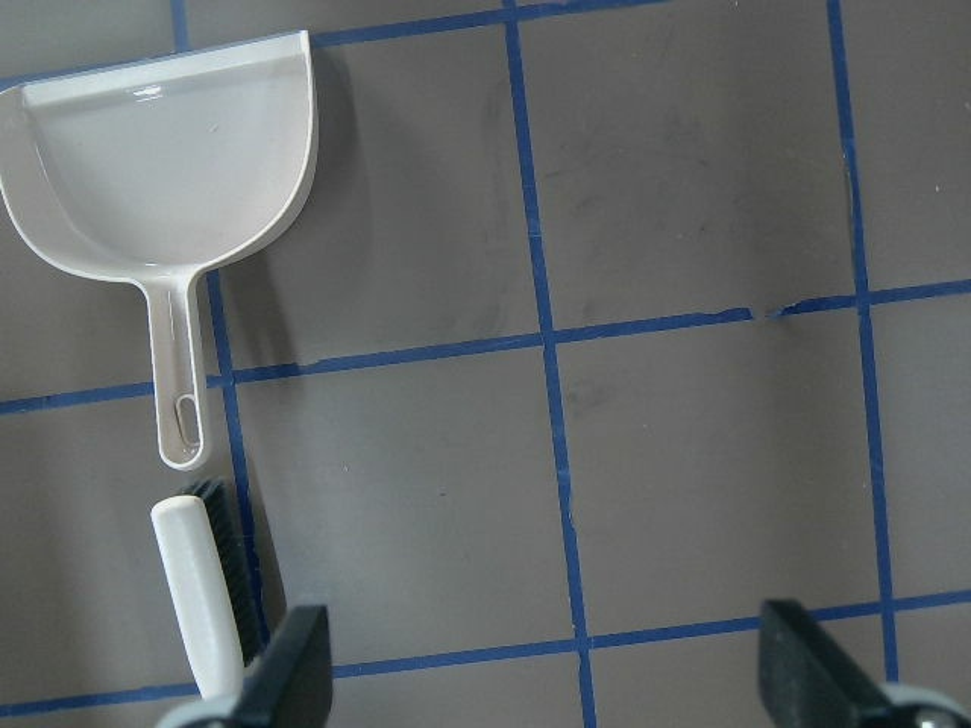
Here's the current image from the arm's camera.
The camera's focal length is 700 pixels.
Name the horizontal side of the gripper, as seen in the picture, where the dustpan handle near (173, 311) is.
left
Picture-wise, does getting the dustpan handle near (173, 311) to the white brush handle near (184, 534) require moving it down or up?
down
Is the tool center point of the end effector to the right of the white brush handle near (184, 534)? (Y/N)
Y
